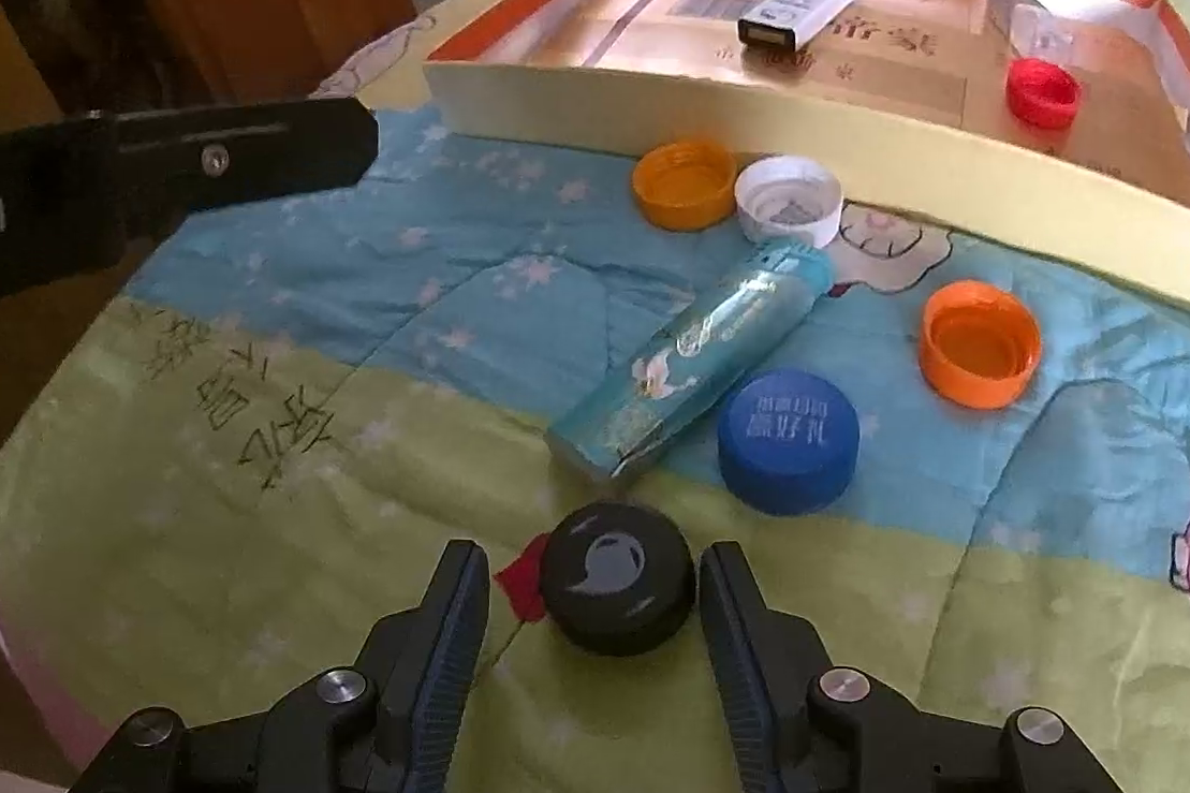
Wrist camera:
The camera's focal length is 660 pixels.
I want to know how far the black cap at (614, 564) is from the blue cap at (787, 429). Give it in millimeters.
43 millimeters
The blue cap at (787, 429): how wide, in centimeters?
2.9 centimeters
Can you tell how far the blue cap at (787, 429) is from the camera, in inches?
5.1 inches
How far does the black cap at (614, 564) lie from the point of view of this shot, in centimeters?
12.1 centimeters
